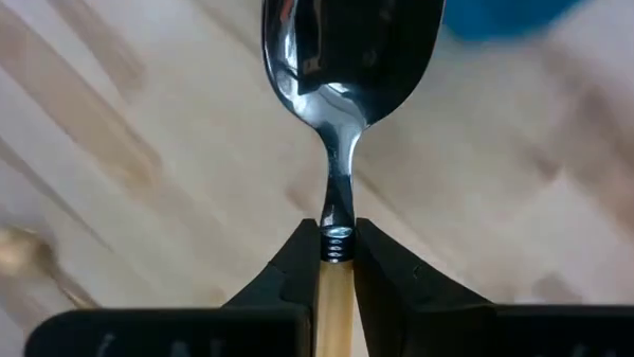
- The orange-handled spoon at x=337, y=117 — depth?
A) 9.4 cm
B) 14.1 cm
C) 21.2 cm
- A
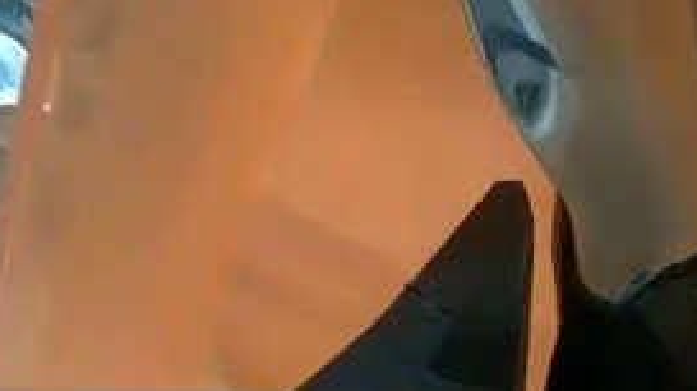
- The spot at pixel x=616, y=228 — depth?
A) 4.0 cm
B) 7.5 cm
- B
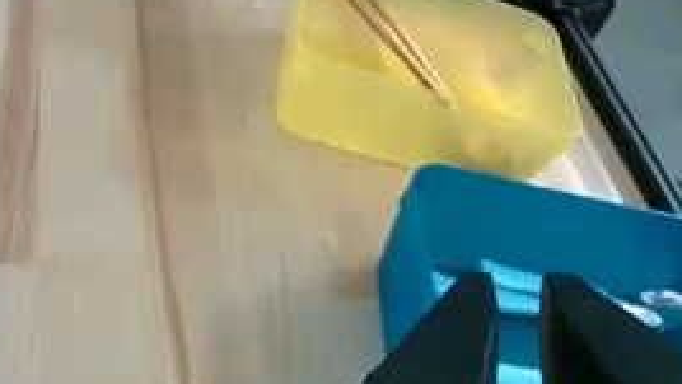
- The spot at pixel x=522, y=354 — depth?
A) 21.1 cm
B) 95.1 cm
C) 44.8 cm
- C
